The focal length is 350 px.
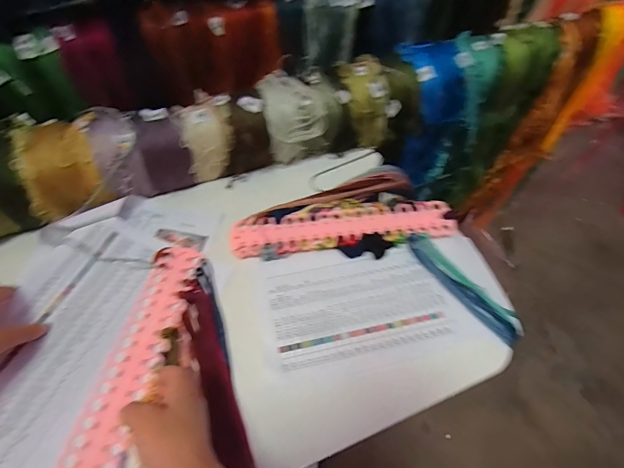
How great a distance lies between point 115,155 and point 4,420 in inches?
11.74

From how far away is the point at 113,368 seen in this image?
0.36 m

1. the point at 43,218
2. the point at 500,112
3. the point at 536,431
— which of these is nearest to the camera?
the point at 43,218

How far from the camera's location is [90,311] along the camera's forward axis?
40.3 centimetres

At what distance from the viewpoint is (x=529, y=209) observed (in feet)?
5.12

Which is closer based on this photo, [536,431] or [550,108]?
[550,108]

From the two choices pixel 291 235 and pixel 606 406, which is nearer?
pixel 291 235

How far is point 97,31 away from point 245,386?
51.6 cm

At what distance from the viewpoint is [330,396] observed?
35.5 cm

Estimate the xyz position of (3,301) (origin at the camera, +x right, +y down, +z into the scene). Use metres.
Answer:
(-0.336, 0.074, 0.380)

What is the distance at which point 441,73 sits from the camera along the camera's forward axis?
528 mm

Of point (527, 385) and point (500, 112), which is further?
point (527, 385)

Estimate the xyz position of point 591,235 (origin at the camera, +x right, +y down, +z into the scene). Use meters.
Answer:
(1.215, 0.006, 1.517)

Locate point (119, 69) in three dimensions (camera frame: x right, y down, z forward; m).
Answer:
(-0.289, -0.247, 0.524)

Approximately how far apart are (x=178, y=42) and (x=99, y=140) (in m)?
0.20

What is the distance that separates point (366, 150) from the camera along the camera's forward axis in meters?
0.56

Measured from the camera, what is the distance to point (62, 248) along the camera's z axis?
429 millimetres

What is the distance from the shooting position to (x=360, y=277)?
43.3 cm

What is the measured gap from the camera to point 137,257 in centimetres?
44.6

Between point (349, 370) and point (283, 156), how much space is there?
312 mm

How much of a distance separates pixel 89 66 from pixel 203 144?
232 mm

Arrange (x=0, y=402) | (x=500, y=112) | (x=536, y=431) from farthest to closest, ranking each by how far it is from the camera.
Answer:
(x=536, y=431) > (x=500, y=112) > (x=0, y=402)

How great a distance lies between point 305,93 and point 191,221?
242mm
